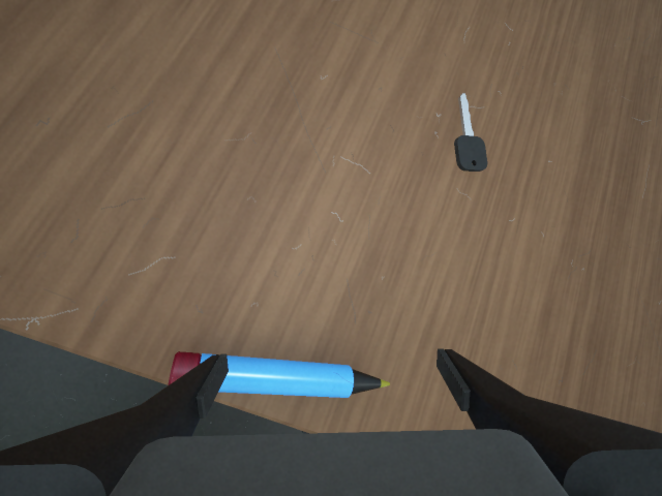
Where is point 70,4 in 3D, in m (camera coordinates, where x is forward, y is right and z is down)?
(0.152, -0.122, -0.114)

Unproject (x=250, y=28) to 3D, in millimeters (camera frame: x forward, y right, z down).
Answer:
(181, -45, -123)

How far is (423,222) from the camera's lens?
0.205 meters

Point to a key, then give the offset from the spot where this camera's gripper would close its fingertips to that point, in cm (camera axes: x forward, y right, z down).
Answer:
[469,143], offset (11.2, 9.4, -11.0)

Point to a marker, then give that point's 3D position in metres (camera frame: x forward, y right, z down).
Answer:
(282, 376), at (0.149, -0.022, 0.059)

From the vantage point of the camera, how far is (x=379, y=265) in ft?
0.625

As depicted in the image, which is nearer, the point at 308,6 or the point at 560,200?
the point at 308,6

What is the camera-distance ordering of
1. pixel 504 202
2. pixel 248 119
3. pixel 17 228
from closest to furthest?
pixel 17 228, pixel 248 119, pixel 504 202

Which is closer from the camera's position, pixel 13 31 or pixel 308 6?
pixel 13 31

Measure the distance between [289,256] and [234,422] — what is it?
2.809ft

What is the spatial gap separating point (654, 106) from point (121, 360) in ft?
1.572

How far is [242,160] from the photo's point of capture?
0.171m

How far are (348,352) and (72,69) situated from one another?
19.1cm

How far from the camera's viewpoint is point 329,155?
18.8 centimetres

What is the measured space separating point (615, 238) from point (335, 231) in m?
0.250

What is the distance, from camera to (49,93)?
0.474 feet

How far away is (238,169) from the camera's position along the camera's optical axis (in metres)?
0.169

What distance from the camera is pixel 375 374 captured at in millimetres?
181

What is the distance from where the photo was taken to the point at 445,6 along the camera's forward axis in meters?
0.236
